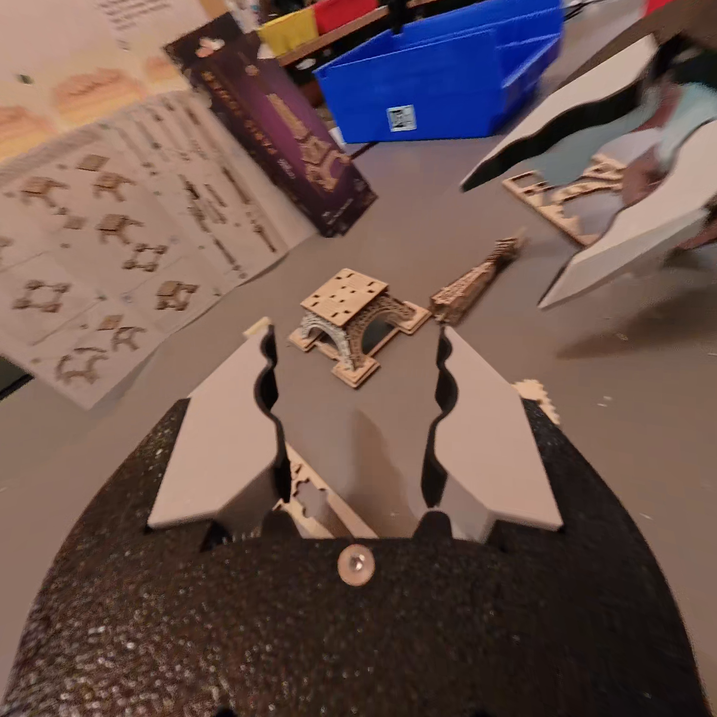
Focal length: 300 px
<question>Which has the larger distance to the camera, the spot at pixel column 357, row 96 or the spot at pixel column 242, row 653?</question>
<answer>The spot at pixel column 357, row 96.</answer>
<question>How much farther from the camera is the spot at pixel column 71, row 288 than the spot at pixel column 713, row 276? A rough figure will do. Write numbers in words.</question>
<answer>Five centimetres.</answer>
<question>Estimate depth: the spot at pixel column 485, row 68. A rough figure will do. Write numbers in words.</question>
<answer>Thirty-four centimetres.</answer>
